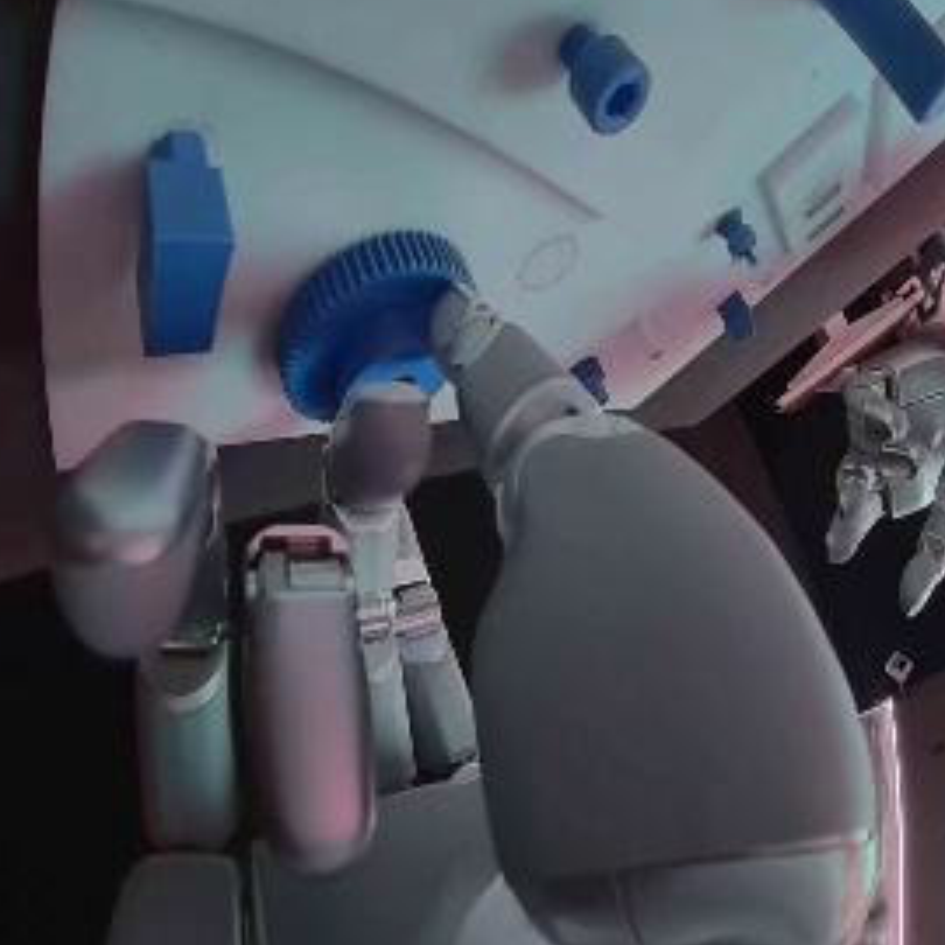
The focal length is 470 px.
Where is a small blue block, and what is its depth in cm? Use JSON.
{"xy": [187, 243], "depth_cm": 5.4}
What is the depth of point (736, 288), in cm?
26.4
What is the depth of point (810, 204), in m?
0.186
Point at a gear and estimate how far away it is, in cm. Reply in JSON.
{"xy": [372, 309], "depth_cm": 11.2}
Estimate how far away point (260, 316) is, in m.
0.107
